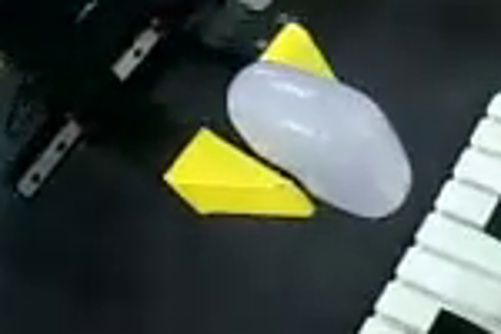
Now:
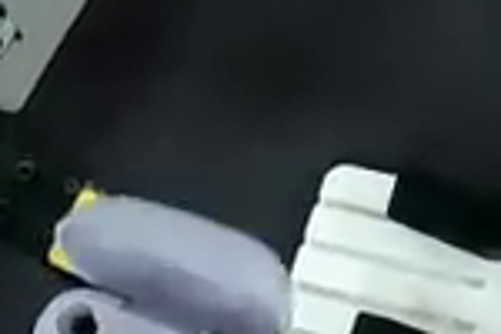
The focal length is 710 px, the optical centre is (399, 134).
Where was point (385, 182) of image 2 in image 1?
out of view
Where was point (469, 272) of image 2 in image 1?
out of view
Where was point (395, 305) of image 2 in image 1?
out of view
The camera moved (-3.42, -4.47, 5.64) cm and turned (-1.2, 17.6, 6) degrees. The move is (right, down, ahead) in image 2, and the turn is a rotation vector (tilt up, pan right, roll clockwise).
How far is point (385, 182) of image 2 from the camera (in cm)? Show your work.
Same point in image 1: out of view, so can't triangulate
Estimated depth: about 31.0 cm
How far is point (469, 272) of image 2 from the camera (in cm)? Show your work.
Same point in image 1: out of view, so can't triangulate
Estimated depth: about 28.7 cm
